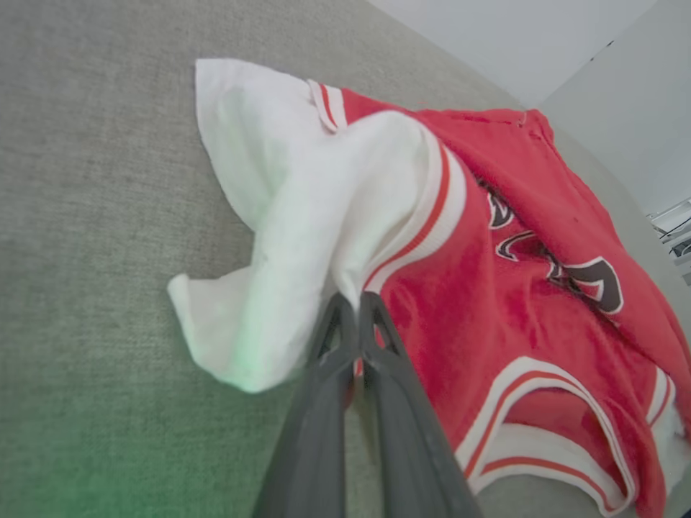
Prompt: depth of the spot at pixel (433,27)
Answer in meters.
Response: 0.551 m.

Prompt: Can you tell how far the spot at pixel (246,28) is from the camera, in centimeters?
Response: 22.3 cm.

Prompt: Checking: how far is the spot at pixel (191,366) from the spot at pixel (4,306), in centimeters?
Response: 5.6 cm.

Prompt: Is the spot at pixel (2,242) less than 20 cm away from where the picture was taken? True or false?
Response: True.

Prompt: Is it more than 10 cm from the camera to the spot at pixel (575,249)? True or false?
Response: True.

